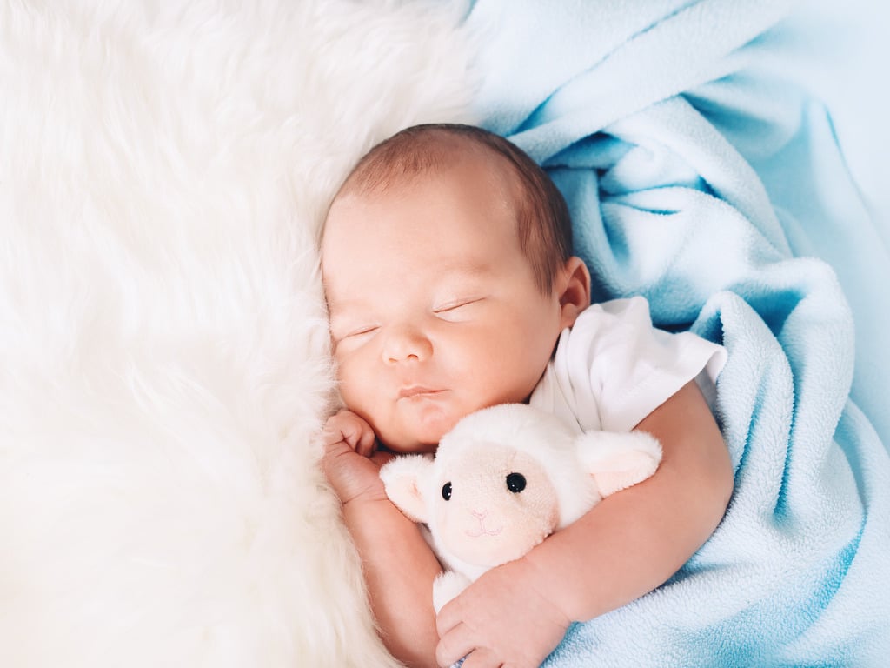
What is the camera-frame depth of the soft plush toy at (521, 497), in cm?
31.9
